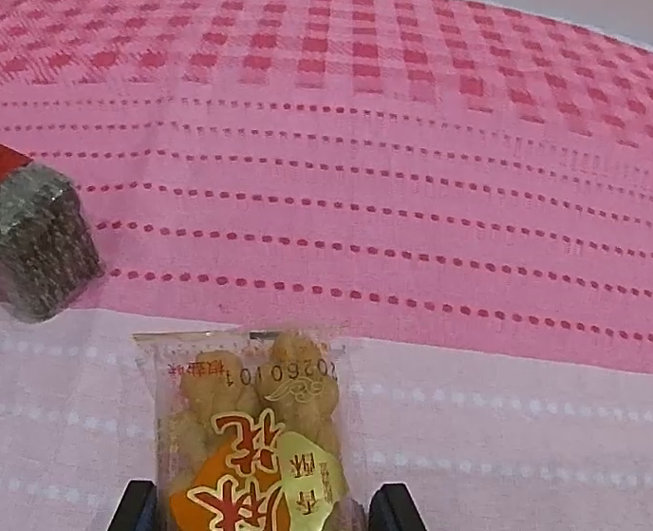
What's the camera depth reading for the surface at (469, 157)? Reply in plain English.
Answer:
Somewhere near 9 in.
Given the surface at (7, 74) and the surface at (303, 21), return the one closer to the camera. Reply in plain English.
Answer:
Going with the surface at (7, 74).
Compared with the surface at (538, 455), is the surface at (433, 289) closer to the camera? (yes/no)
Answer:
no
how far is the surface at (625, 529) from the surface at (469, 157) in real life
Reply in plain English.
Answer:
About 6 in apart.
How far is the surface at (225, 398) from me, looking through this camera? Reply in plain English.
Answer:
Somewhere near 5 in.
